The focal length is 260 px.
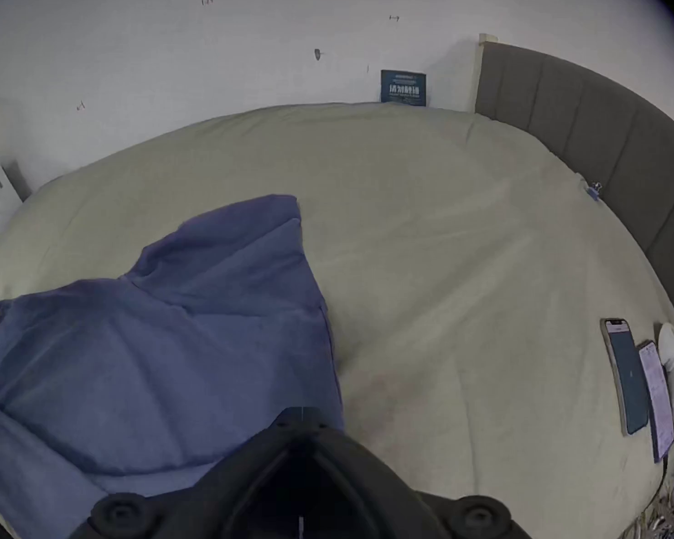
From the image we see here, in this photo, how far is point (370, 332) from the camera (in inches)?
8.01

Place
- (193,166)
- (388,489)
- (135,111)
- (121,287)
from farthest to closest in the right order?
(135,111), (193,166), (121,287), (388,489)

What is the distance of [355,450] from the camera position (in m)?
0.068

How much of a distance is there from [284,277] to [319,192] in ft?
0.505

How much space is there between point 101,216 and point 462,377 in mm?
585

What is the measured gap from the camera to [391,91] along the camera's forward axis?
0.815 metres

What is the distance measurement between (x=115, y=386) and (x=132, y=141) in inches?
42.40

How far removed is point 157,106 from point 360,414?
112.1 cm

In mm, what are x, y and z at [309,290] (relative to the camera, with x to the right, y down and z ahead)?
(-24, 18, 222)

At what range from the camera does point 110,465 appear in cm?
10.5

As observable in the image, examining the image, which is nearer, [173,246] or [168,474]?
[168,474]

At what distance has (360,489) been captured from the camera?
0.166ft

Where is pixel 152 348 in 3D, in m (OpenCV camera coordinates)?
(-0.156, 0.064, 0.175)

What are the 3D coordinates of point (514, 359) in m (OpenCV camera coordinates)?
(0.157, 0.072, 0.184)

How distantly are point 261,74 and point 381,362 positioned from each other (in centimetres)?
95.7

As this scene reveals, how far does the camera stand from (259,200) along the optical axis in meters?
0.279

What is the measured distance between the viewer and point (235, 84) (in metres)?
0.718

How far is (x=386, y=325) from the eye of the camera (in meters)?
0.207

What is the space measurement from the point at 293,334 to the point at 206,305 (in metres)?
0.084

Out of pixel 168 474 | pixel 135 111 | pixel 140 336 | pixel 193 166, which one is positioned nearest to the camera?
pixel 168 474

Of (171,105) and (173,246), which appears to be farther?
(171,105)

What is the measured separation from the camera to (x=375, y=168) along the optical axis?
381mm

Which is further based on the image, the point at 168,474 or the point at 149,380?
the point at 149,380
